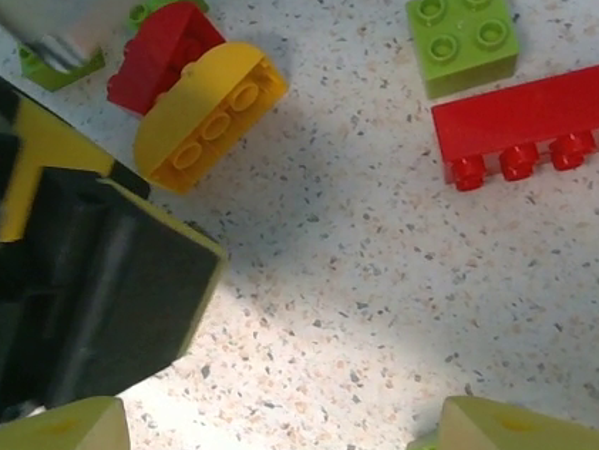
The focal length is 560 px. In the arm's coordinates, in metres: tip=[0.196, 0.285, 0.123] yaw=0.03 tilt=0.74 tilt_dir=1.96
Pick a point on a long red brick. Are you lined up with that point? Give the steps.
Long red brick: pixel (549, 120)
Where the gripper would land if lowered straight down: (378, 382)
Gap right in the image ≈ 0.059 m
Gap up in the image ≈ 0.077 m
Image right, in the arm's axes = (cos(yaw), sin(yaw)) = (cos(0.03), sin(0.03)) = (1.000, 0.030)
Image up, in the arm's axes = (-sin(yaw), cos(yaw)) = (-0.030, 1.000)
Move = gap right · image right + gap up · image up = 0.059 · (1.000, 0.030) + 0.077 · (-0.030, 1.000) = (0.057, 0.079) m
Goal = tip + move = (0.196, 0.285) + (0.057, 0.079) = (0.253, 0.364) m
Distance to move = √(0.057² + 0.079²) = 0.097 m
Lined up (within 0.02 m)? 0.097 ≥ 0.02, so no
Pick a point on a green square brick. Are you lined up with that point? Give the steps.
Green square brick: pixel (464, 30)
Where the gripper would land if lowered straight down: (378, 382)
Gap right in the image ≈ 0.039 m
Gap up in the image ≈ 0.118 m
Image right, in the arm's axes = (cos(yaw), sin(yaw)) = (cos(0.03), sin(0.03)) = (1.000, 0.030)
Image up, in the arm's axes = (-sin(yaw), cos(yaw)) = (-0.030, 1.000)
Move = gap right · image right + gap up · image up = 0.039 · (1.000, 0.030) + 0.118 · (-0.030, 1.000) = (0.035, 0.119) m
Goal = tip + move = (0.196, 0.285) + (0.035, 0.119) = (0.231, 0.404) m
Distance to move = √(0.035² + 0.119²) = 0.124 m
Lined up (within 0.02 m)? 0.124 ≥ 0.02, so no
